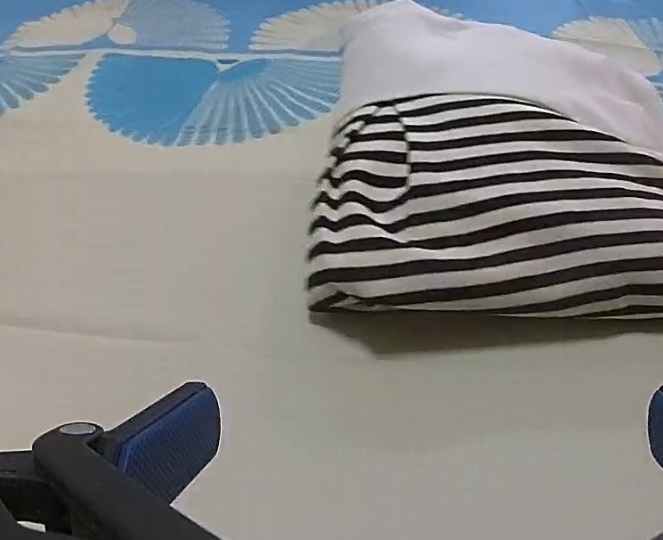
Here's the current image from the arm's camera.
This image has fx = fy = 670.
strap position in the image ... strap not found
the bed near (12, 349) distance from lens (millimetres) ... 372
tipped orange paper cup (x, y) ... no tipped orange paper cup in view
